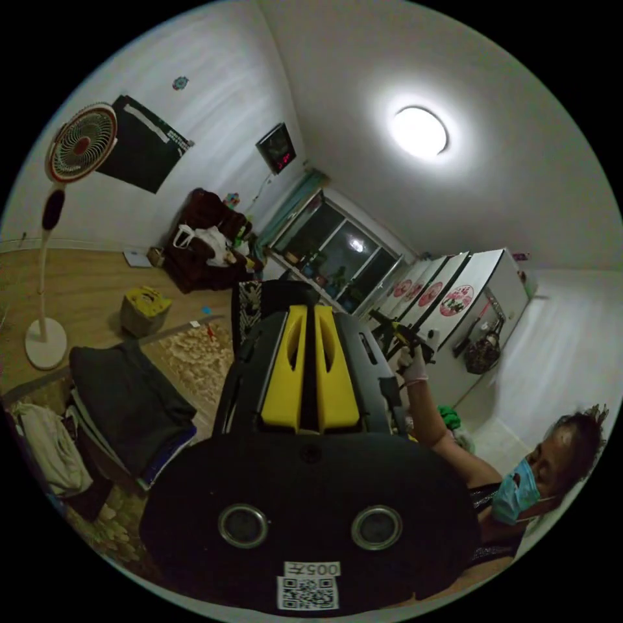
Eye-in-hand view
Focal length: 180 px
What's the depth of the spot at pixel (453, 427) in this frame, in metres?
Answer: About 1.468 metres.
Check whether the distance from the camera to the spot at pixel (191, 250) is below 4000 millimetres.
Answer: Yes.
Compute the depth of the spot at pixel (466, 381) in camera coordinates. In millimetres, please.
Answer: About 2163 millimetres.
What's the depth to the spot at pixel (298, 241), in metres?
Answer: About 5.527 metres.
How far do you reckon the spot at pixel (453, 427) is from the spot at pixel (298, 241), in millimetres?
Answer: About 5831 millimetres.
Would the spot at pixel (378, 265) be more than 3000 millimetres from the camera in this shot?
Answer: Yes.
